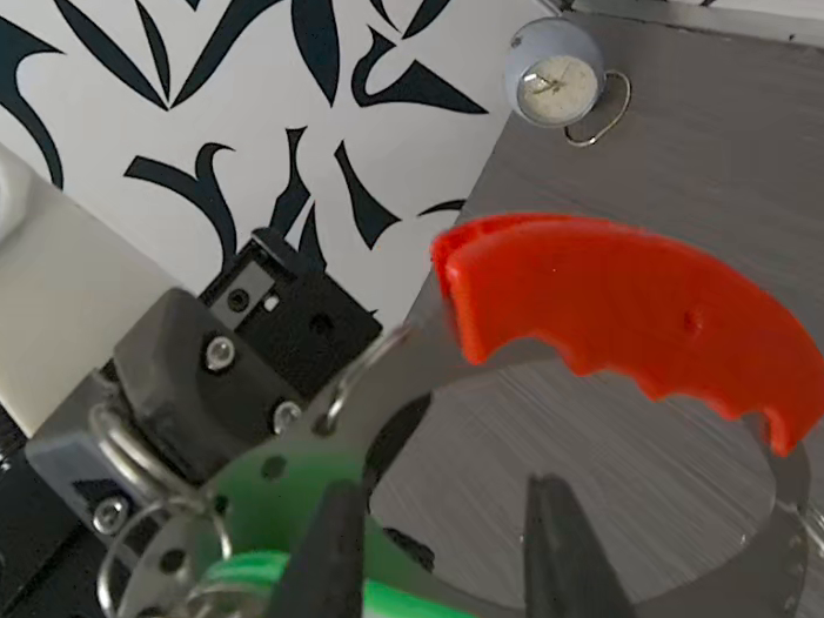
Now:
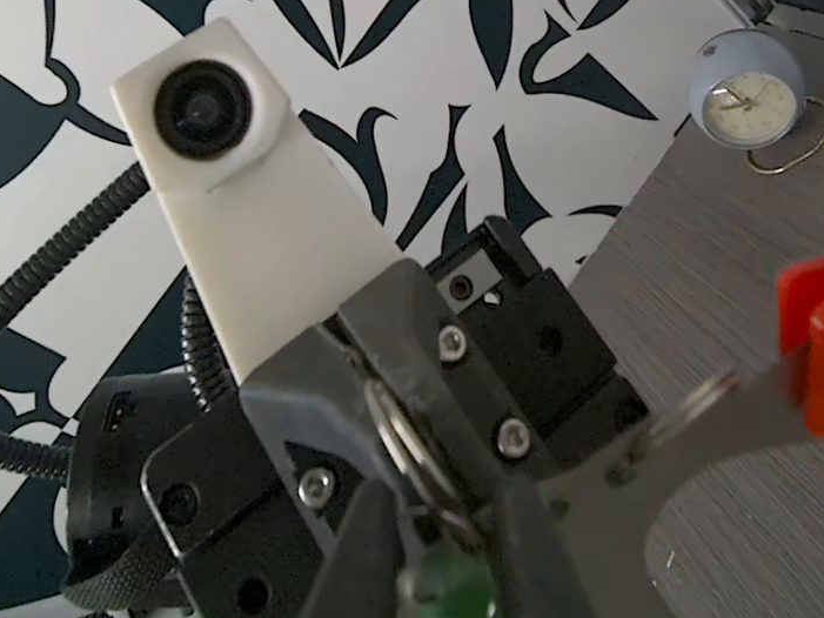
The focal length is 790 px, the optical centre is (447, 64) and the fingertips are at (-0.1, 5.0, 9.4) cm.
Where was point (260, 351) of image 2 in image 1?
[45, 407]
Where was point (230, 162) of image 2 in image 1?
out of view
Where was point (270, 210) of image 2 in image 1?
[33, 279]
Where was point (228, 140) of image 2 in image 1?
out of view
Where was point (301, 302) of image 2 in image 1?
[77, 353]
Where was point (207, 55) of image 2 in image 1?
out of view
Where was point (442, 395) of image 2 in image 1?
[174, 401]
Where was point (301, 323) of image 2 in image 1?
[80, 372]
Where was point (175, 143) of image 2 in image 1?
out of view
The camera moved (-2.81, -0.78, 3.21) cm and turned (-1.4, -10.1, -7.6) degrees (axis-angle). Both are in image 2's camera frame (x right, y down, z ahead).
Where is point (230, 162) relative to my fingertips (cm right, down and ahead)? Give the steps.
Match in image 1: out of view, so can't triangulate
Estimated depth ≈ 17.9 cm
Right of the camera = (x - centre x) · depth / focal length = (230 - 447) · 17.9 / 790 = -4.9 cm
Down from the camera = (y - centre y) · depth / focal length = (162 - 64) · 17.9 / 790 = 2.2 cm
Offset = (right, down, depth) - fingertips = (-4.9, 2.2, 17.9) - (-0.1, 5.0, 9.4) = (-4.8, -2.8, 8.5) cm
If I closed now, would that point be between the fingertips? no
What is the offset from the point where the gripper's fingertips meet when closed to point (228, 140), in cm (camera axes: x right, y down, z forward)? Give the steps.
Match in image 1: out of view, so can't triangulate
Estimated depth ≈ 18.1 cm
Right of the camera = (x - centre x) · depth / focal length = (228 - 447) · 18.1 / 790 = -5.0 cm
Down from the camera = (y - centre y) · depth / focal length = (140 - 64) · 18.1 / 790 = 1.7 cm
Offset = (right, down, depth) - fingertips = (-5.0, 1.7, 18.1) - (-0.1, 5.0, 9.4) = (-4.9, -3.3, 8.7) cm
If I closed now, would that point be between the fingertips? no
